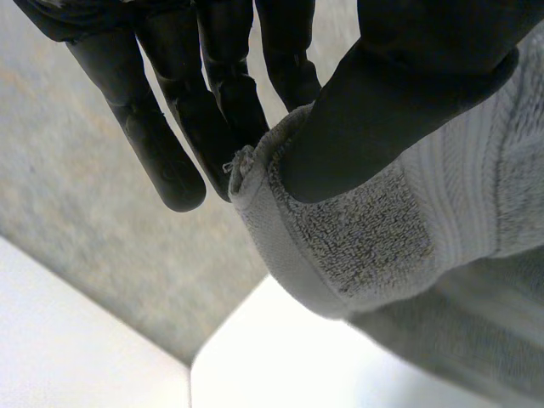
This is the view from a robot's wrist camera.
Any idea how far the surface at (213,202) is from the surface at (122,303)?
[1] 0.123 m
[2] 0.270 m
[2]
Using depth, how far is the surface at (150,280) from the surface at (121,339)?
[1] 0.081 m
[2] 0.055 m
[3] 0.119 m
[3]
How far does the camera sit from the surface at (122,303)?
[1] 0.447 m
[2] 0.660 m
[2]
